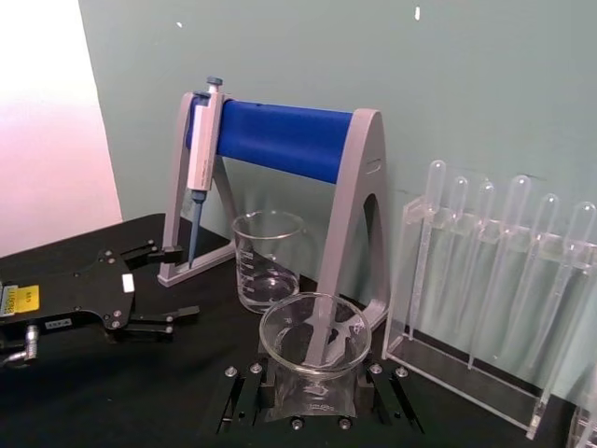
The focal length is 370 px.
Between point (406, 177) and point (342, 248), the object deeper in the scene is point (406, 177).
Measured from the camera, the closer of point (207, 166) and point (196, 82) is point (207, 166).
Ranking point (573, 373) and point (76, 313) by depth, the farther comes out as point (573, 373).
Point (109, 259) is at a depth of 33.5 centimeters.
